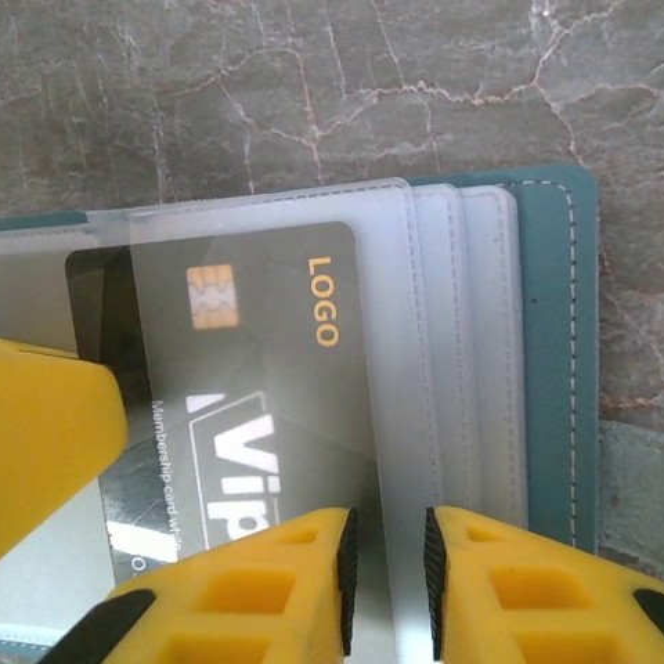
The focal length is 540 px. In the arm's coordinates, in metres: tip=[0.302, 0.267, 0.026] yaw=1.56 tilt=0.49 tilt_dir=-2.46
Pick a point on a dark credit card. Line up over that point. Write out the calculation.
Dark credit card: at (262, 388)
Spot straight below the gripper: (392, 530)
Gap right in the image ~ -0.023 m
Gap up in the image ~ 0.025 m
Image right, in the arm's axes = (cos(yaw), sin(yaw)) = (cos(1.56), sin(1.56)) = (0.011, 1.000)
Image up, in the arm's axes = (-sin(yaw), cos(yaw)) = (-1.000, 0.011)
Move = gap right * image right + gap up * image up = -0.023 * (0.011, 1.000) + 0.025 * (-1.000, 0.011) = (-0.025, -0.023) m
Target = tip + move = (0.302, 0.267) + (-0.025, -0.023) = (0.277, 0.244) m
Distance to move = sqrt((-0.025)**2 + (-0.023)**2) = 0.034 m
Lined up before the move (within 0.02 m)? 0.034 >= 0.02, so no
